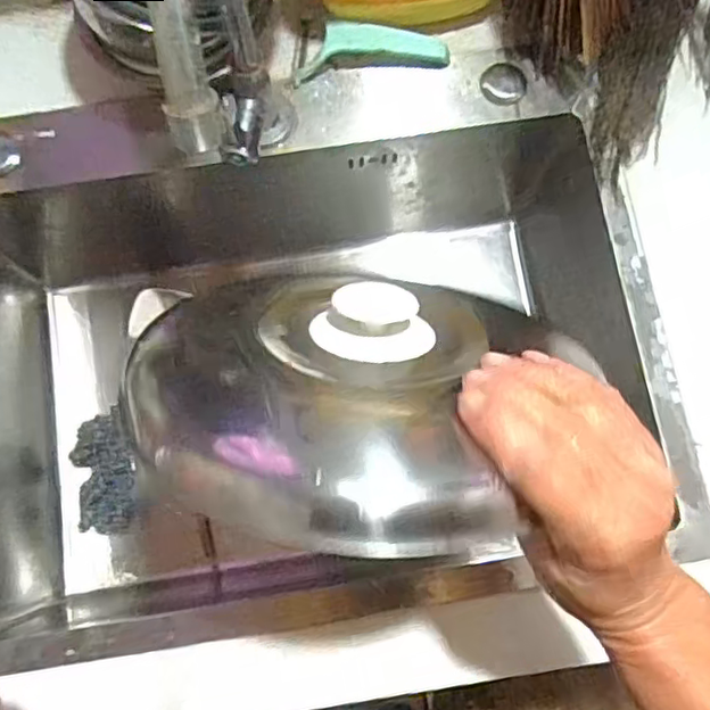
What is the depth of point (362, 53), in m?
0.567
